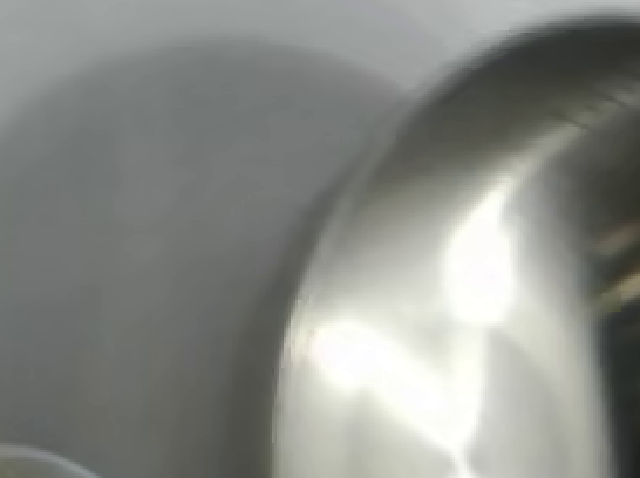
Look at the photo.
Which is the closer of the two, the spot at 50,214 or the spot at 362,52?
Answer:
spot at 50,214
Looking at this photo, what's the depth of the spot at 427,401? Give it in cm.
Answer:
35.8
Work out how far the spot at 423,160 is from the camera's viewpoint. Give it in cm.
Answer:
34.8
